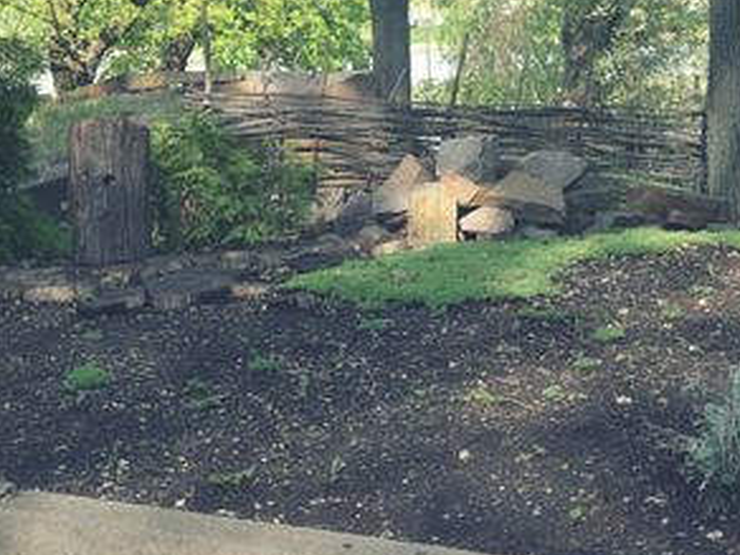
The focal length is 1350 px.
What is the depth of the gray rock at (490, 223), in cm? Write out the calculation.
Endpoints: (458, 221), (516, 221)
Physical span ≈ 39.5 cm
Span in the image = 516 - 458 = 58 px
Depth = focal length × physical span / span in the image = 1350 × 39.5 / 58 = 919.4 cm
